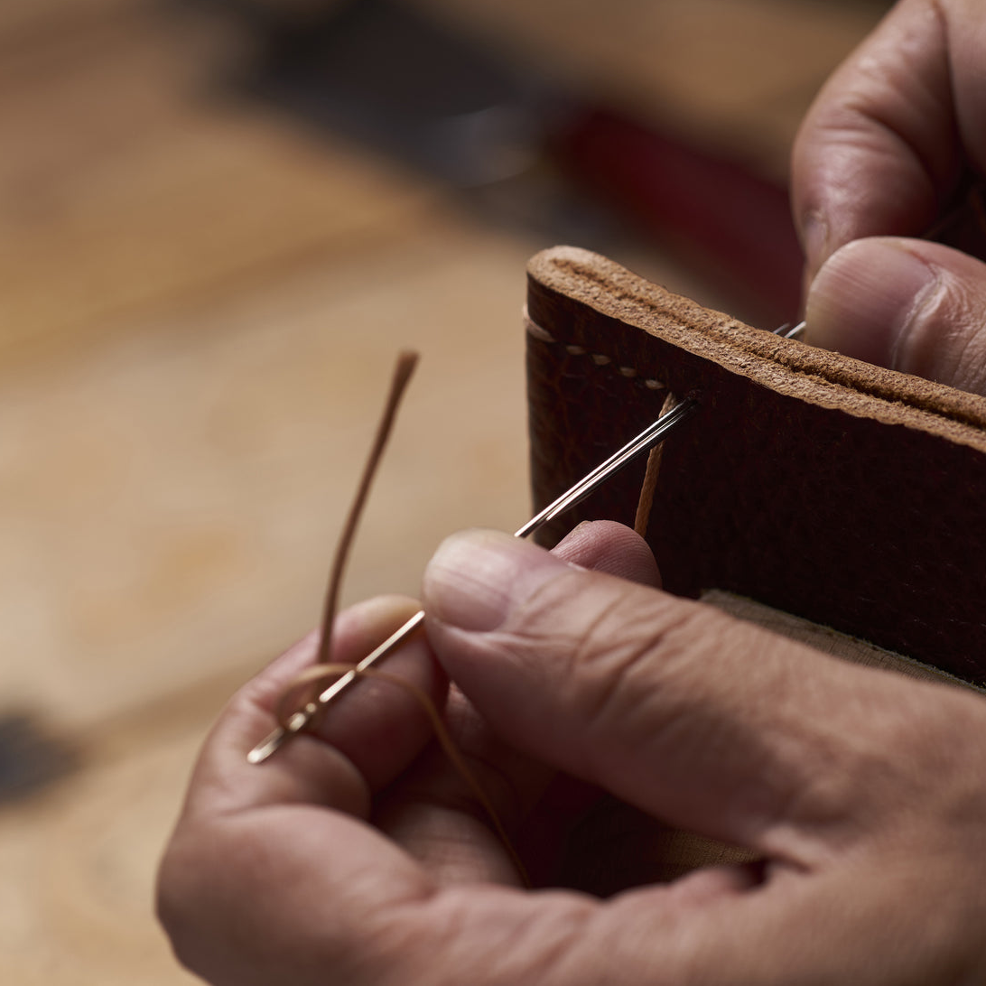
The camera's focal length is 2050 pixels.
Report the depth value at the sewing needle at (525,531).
approximately 17.8 cm
